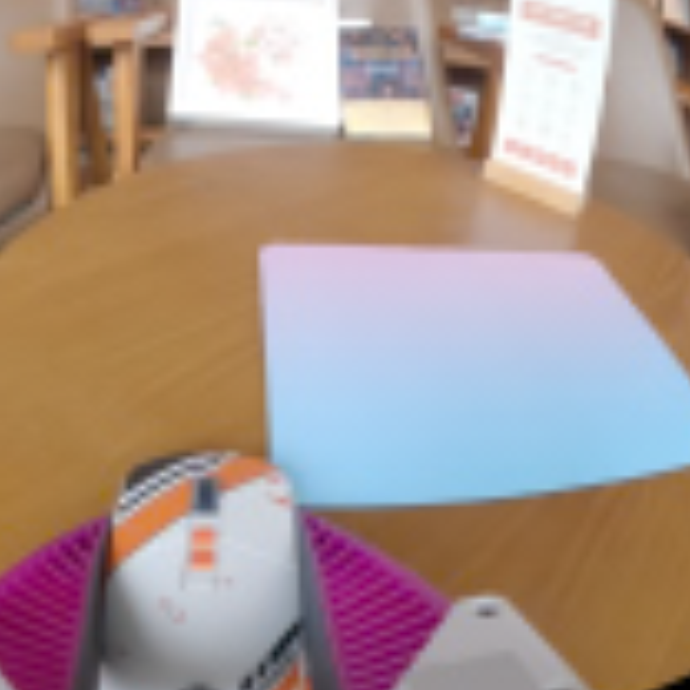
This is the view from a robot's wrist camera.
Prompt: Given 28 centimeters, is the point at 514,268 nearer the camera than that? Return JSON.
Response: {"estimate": false}

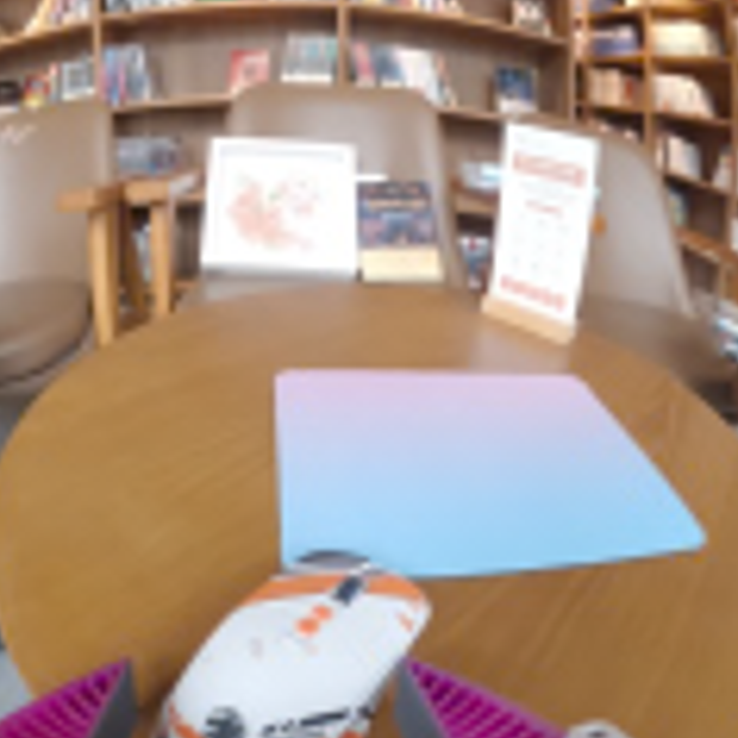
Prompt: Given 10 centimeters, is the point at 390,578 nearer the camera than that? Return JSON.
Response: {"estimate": false}

